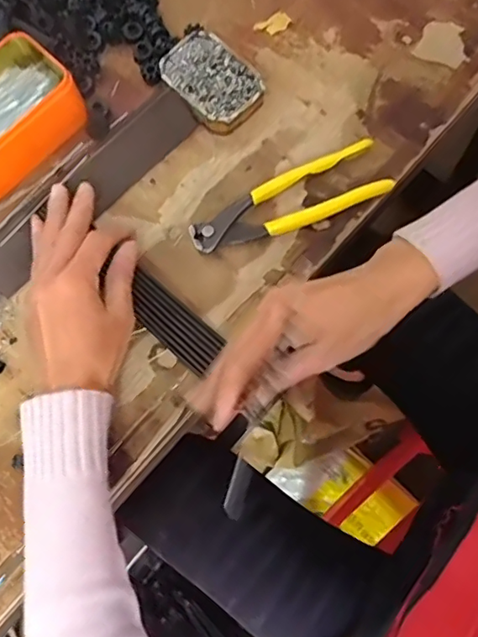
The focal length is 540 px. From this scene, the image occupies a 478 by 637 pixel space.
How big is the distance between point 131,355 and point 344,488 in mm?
775

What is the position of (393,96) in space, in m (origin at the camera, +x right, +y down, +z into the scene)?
(0.133, -0.190, 0.466)

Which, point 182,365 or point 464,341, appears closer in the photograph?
point 182,365

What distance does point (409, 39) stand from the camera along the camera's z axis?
1.569 ft

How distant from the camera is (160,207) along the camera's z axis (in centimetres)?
45.9

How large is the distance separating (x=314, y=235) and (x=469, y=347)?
0.173 meters

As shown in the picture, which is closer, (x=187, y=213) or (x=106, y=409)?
(x=106, y=409)

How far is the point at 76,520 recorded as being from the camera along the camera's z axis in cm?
32.7

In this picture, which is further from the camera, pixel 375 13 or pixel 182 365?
pixel 375 13

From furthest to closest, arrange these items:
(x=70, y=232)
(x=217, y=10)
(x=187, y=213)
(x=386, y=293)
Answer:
(x=217, y=10) > (x=187, y=213) > (x=70, y=232) > (x=386, y=293)

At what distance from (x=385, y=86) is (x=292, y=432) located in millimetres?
713

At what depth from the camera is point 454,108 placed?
0.462 meters

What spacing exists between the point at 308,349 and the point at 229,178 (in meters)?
0.185

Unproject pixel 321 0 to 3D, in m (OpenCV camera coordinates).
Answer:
(0.075, -0.287, 0.495)

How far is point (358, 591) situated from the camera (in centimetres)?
46.2

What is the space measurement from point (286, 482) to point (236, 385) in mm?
765

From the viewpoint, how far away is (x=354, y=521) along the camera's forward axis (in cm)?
105.8

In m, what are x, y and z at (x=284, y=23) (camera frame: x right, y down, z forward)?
(0.041, -0.264, 0.490)

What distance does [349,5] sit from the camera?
19.13 inches

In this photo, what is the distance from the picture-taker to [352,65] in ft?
1.564

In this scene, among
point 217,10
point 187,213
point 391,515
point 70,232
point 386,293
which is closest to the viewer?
point 386,293

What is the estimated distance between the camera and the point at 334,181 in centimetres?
45.0

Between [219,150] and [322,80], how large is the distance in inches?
4.31
